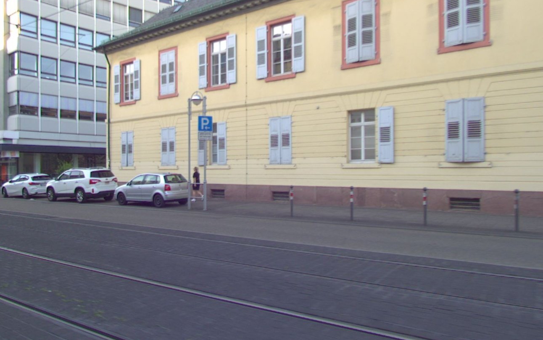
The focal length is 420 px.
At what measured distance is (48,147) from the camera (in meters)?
32.7

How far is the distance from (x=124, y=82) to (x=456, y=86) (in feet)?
58.8

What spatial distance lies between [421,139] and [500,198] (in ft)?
9.76

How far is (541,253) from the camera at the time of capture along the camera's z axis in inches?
322

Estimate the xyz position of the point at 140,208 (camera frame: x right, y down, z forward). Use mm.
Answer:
(-5573, 1586, 17281)

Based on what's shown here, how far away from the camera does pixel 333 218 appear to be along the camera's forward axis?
13485 millimetres

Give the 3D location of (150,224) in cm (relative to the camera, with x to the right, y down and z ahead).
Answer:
(-352, 156, 1187)

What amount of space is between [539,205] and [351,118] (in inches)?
260

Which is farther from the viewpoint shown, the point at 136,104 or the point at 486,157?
the point at 136,104

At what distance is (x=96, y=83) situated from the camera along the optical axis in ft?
125

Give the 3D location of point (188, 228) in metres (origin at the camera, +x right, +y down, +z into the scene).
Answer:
(-2.24, 1.53, 11.10)

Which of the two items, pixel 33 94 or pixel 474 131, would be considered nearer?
pixel 474 131

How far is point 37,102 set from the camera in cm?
3343

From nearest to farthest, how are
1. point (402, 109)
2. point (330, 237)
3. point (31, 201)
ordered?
point (330, 237)
point (402, 109)
point (31, 201)

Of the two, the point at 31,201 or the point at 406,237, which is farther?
the point at 31,201

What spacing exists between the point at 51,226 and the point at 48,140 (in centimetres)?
2777

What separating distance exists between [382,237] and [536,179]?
261 inches

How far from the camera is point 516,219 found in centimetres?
1301

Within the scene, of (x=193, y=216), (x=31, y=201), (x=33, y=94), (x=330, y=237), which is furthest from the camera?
(x=33, y=94)

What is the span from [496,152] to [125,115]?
1876 centimetres

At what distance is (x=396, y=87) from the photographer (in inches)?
623

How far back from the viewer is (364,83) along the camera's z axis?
1640cm

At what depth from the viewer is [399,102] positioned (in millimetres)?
15794
